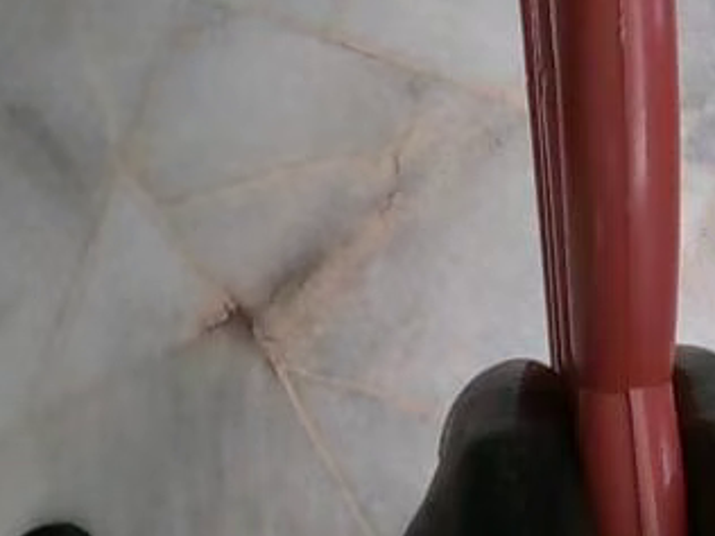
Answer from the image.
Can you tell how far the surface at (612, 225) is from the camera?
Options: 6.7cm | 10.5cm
6.7cm
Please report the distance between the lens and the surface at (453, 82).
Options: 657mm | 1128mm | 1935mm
657mm
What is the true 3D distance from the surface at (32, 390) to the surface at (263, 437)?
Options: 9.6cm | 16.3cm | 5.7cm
16.3cm
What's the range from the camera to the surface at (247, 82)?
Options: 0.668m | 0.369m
0.668m
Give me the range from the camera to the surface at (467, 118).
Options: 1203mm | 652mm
652mm
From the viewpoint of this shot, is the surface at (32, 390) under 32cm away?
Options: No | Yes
No
